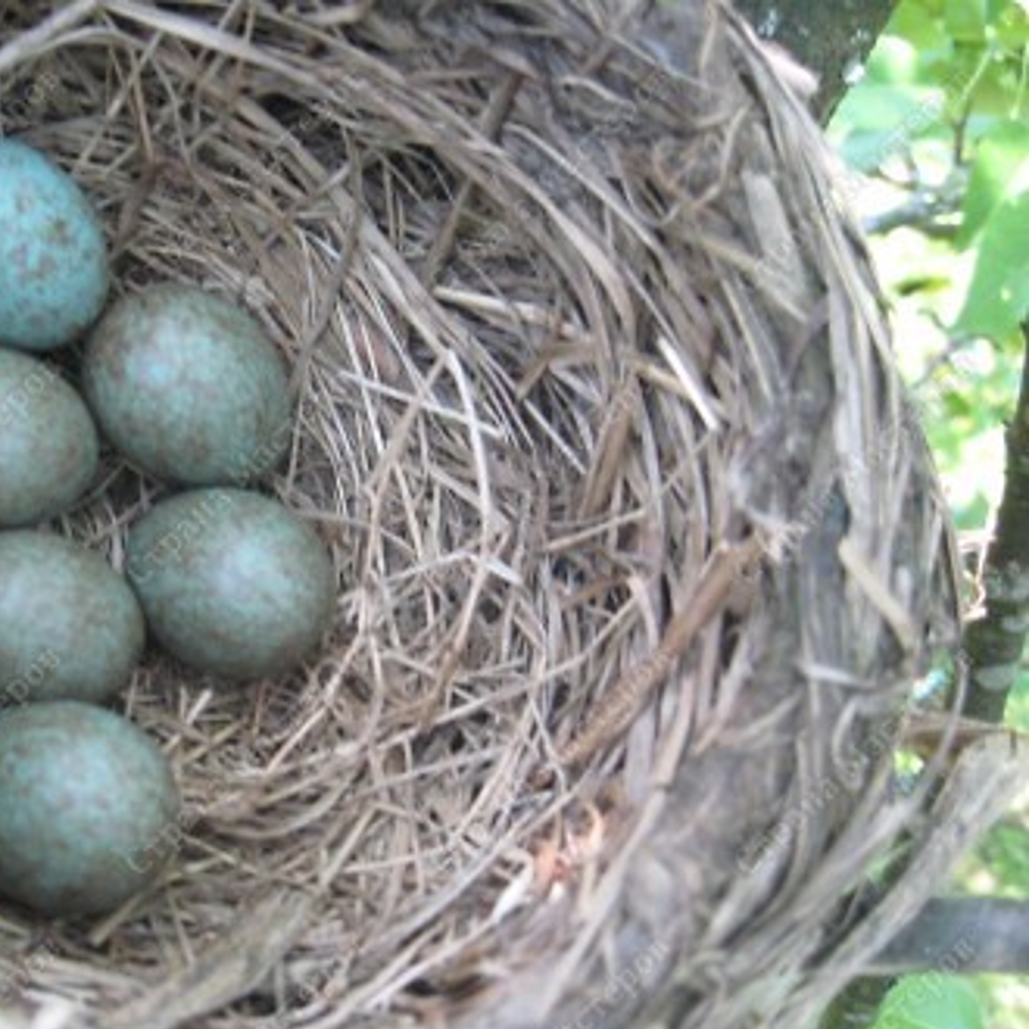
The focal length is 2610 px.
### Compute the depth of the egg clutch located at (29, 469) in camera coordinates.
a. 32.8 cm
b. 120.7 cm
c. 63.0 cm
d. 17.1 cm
a.

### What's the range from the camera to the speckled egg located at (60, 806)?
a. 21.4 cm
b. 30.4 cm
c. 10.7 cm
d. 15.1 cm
b.

